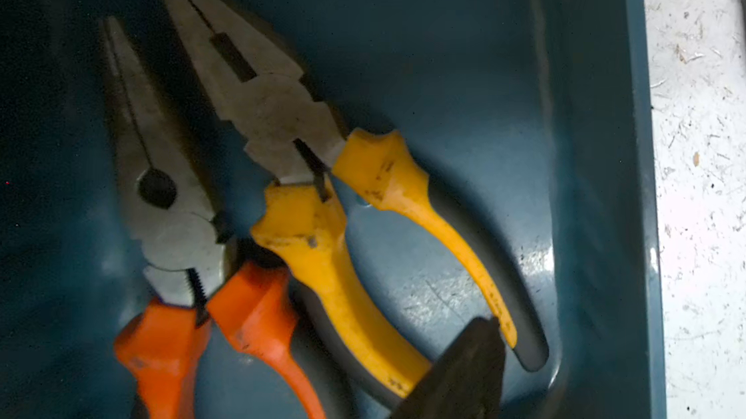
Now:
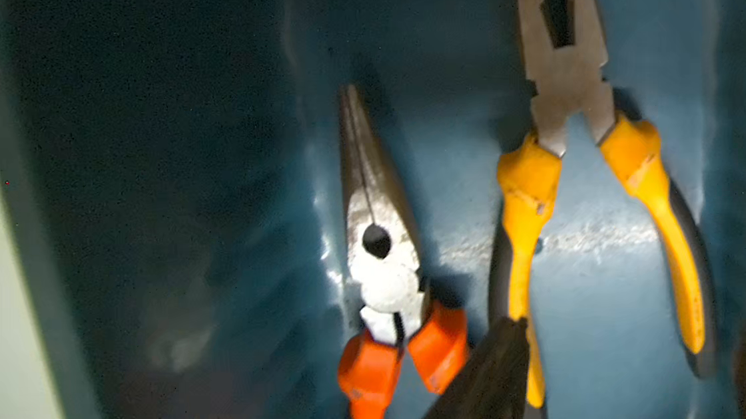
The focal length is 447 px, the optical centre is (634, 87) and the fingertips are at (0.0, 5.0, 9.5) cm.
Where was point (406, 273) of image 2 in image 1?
[199, 223]
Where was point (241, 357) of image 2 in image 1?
out of view
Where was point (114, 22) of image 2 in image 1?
out of view
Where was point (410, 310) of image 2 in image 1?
[208, 265]
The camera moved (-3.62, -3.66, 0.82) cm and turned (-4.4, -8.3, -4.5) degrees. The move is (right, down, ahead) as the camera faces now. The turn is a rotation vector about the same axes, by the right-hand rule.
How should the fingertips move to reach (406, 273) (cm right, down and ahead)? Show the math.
In image 1: (199, 223)
Lens distortion: small
Corrected for the turn = (199, 223) rotated by (4.4, 8.3, 4.5) degrees = (309, 145)
Shift in y = 145 - 273 = -128 px
Pixels from centre = 145 - 87 = 58 px
Depth = (focal length × move down - pixels from centre × move ahead) / shift = (447 × (-3.66) - 58 × 0.82) / (-128) = (-1636.02 - 47.56) / (-128) = -1683.58 / (-128) = 13.2 cm
Right of the camera ≈ -6.7 cm
Down from the camera ≈ 5.2 cm
From the fingertips = (right, down, depth) - fingertips = (-6.7, 5.2, 13.2) - (0.0, 5.0, 9.5) = (-6.7, 0.2, 3.7) cm
Between the fingers? no
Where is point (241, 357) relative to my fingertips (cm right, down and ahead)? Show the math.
In image 1: out of view, so can't triangulate
Depth ≈ 11.3 cm
Right of the camera ≈ -10.0 cm
Down from the camera ≈ 6.4 cm
From the fingertips = (right, down, depth) - fingertips = (-10.0, 6.4, 11.3) - (0.0, 5.0, 9.5) = (-10.0, 1.4, 1.8) cm
Between the fingers? no
